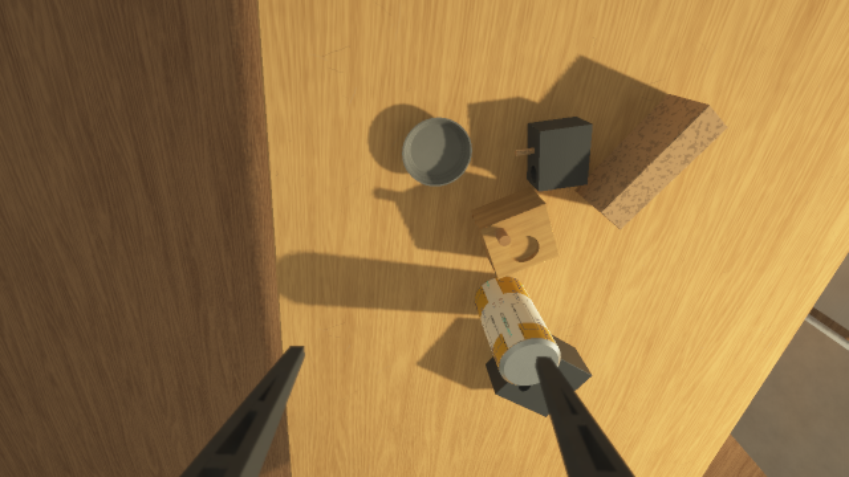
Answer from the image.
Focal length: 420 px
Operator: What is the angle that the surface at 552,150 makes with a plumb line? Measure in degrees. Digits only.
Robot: 90
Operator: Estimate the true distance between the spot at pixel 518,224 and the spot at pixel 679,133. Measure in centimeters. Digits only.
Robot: 17
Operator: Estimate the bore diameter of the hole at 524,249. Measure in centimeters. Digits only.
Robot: 3
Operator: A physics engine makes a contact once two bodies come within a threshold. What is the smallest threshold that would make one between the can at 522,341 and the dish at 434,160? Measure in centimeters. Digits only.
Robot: 15
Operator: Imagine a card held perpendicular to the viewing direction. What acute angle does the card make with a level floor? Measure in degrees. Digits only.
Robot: 29
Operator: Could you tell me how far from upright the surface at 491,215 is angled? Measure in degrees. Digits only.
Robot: 0
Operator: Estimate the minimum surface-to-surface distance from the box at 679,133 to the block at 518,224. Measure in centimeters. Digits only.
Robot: 5
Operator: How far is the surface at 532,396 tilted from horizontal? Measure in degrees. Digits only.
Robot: 1
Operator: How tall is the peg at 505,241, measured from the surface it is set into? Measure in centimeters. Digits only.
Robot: 2
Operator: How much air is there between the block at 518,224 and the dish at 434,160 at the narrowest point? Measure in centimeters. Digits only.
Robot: 5
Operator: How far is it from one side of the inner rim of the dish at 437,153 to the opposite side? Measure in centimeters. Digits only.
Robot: 7
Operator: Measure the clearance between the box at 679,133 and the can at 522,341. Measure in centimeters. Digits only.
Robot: 13
